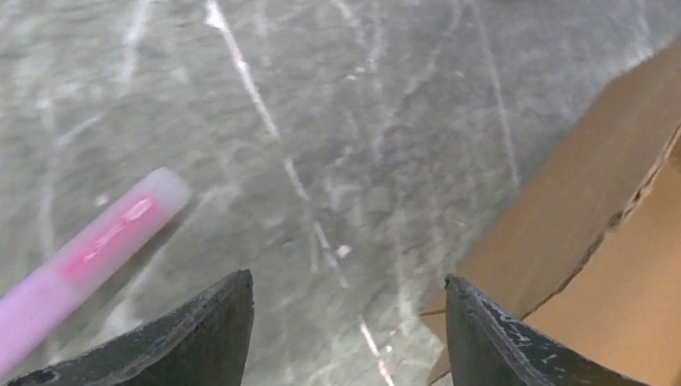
Is the distance from the camera to the spot at pixel (193, 290) greater than the distance to the spot at pixel (158, 385)? Answer: Yes
Is it the case that the spot at pixel (418, 141) is closer to the camera than the spot at pixel (534, 367)? Answer: No
Any idea how far the spot at pixel (193, 290) is from the spot at pixel (158, 385) (centimeters)? Answer: 18.7
How far back from the lens is the spot at pixel (421, 147) (centimeters)? Answer: 35.3
